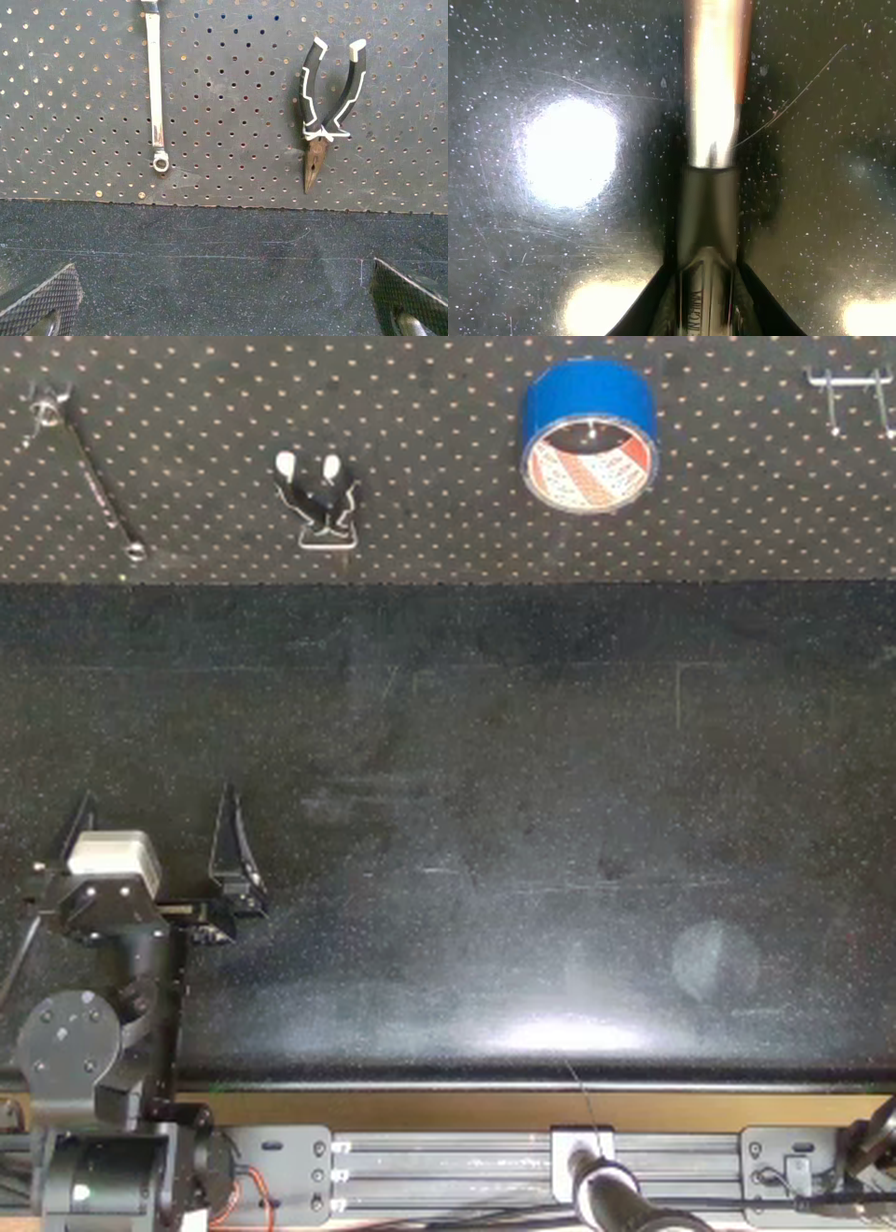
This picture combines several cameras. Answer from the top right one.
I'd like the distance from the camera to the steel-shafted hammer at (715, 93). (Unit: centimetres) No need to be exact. The steel-shafted hammer at (715, 93) sits about 7 cm away.
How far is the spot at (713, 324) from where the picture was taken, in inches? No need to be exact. 4 in from the camera.
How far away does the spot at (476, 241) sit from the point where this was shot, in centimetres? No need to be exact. Somewhere near 9 cm.
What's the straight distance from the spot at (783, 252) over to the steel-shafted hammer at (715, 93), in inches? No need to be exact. Around 2 in, point to point.
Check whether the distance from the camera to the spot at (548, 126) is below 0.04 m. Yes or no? No.
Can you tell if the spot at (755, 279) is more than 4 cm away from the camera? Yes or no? Yes.
